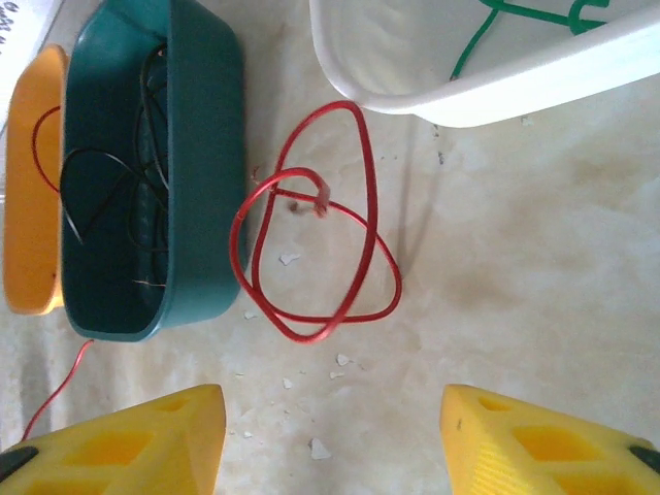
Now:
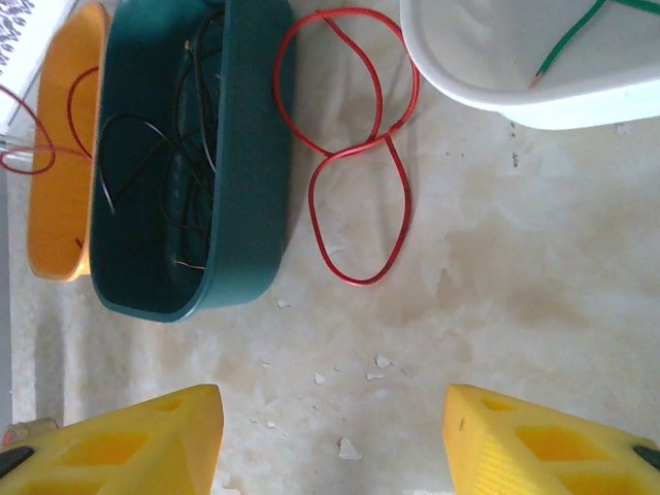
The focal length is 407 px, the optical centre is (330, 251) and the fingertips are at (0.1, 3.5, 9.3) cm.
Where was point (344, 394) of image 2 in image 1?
[312, 395]
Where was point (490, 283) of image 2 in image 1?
[429, 273]
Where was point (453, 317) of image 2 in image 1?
[400, 309]
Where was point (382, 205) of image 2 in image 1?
[329, 212]
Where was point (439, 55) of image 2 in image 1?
[356, 72]
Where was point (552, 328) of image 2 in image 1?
[486, 309]
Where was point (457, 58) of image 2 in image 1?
[371, 71]
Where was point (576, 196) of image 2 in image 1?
[495, 185]
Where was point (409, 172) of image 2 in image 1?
[351, 178]
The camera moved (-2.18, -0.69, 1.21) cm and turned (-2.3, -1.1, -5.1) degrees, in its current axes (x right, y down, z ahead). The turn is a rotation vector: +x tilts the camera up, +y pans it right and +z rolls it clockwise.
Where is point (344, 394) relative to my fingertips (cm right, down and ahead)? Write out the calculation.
Match in image 1: (312, 395)
Lens distortion: small
Corrected for the turn = (312, 395) rotated by (2.3, 1.1, 5.1) degrees = (308, 375)
Shift in x = 308 - 344 = -36 px
Pixels from centre = 308 - 330 = -22 px
Depth = (focal length × move right - pixels from centre × move ahead) / shift = (407 × (-2.18) - (-22) × 1.21) / (-36) = (-887.26 - (-26.62)) / (-36) = -860.64 / (-36) = 23.9 cm
Right of the camera = (x - centre x) × depth / focal length = (344 - 330) × 23.9 / 407 = 0.8 cm
Down from the camera = (y - centre y) × depth / focal length = (394 - 251) × 23.9 / 407 = 8.4 cm
From the fingertips = (right, down, depth) - fingertips = (0.8, 8.4, 23.9) - (0.1, 3.5, 9.3) = (0.7, 4.9, 14.6) cm
Would closing now pinch that exact spot? no
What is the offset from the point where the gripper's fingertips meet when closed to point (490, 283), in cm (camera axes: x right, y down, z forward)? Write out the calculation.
Match in image 1: (429, 273)
Lens distortion: small
Corrected for the turn = (429, 273) rotated by (2.3, 1.1, 5.1) degrees = (435, 266)
Shift in x = 435 - 490 = -55 px
Pixels from centre = 435 - 330 = 105 px
Depth = (focal length × move right - pixels from centre × move ahead) / shift = (407 × (-2.18) - 105 × 1.21) / (-55) = (-887.26 - 127.05) / (-55) = -1014.31 / (-55) = 18.4 cm
Right of the camera = (x - centre x) × depth / focal length = (490 - 330) × 18.4 / 407 = 7.2 cm
Down from the camera = (y - centre y) × depth / focal length = (283 - 251) × 18.4 / 407 = 1.4 cm
From the fingertips = (right, down, depth) - fingertips = (7.2, 1.4, 18.4) - (0.1, 3.5, 9.3) = (7.1, -2.1, 9.1) cm
Would closing now pinch that exact spot? no
